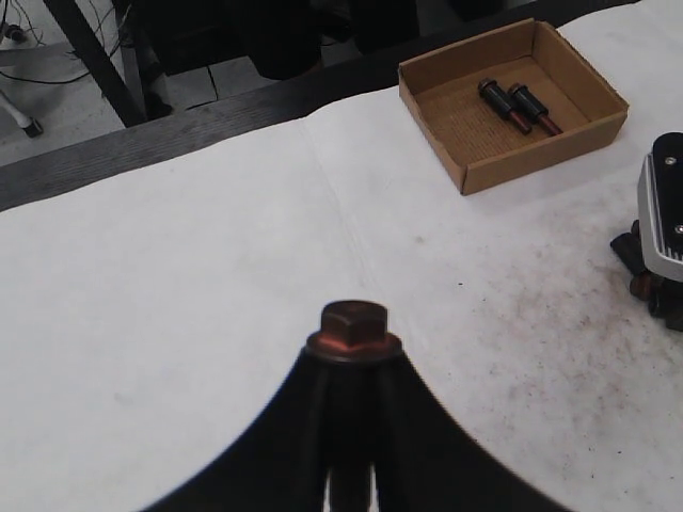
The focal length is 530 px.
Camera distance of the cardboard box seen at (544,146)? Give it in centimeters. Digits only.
45.1
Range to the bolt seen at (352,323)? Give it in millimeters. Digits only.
108
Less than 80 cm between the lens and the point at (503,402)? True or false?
True
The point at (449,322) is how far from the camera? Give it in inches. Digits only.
16.1
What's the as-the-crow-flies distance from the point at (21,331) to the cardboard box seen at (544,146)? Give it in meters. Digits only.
0.469
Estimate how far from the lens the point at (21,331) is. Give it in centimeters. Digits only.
44.9
